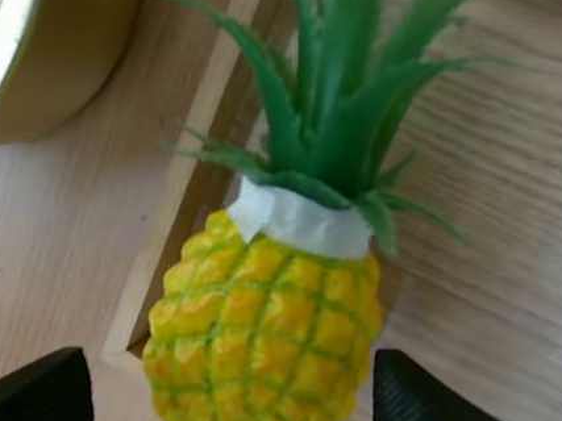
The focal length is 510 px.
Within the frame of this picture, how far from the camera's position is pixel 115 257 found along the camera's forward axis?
0.198 metres

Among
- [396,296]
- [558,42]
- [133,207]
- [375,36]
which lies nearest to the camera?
[375,36]

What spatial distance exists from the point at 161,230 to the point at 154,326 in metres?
0.044

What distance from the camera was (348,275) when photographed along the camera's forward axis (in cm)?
11.6

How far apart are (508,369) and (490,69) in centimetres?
8.8

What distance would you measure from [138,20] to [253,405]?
137 mm

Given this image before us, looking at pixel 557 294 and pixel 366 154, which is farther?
pixel 557 294

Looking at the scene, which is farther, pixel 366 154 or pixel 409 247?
pixel 409 247

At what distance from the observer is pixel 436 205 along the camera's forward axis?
0.491ft

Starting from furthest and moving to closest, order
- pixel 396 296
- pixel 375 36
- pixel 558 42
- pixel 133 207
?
1. pixel 133 207
2. pixel 396 296
3. pixel 558 42
4. pixel 375 36

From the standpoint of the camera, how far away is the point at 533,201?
0.463ft

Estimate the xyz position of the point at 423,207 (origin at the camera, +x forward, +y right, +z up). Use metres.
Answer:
(0.149, 0.042, 0.001)

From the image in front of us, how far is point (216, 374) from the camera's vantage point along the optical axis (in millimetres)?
113

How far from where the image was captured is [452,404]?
85 millimetres

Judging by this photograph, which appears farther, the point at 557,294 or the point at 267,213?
the point at 557,294

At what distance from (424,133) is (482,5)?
0.037 meters

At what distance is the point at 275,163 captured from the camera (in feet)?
0.375

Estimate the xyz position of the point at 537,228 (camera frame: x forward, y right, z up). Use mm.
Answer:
(142, 72, -5)

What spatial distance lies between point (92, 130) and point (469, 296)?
0.475 feet

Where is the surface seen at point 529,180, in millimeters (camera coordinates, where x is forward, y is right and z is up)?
(141, 69, 8)

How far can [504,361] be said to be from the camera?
150mm

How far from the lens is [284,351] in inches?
4.35

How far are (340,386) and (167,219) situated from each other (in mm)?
76
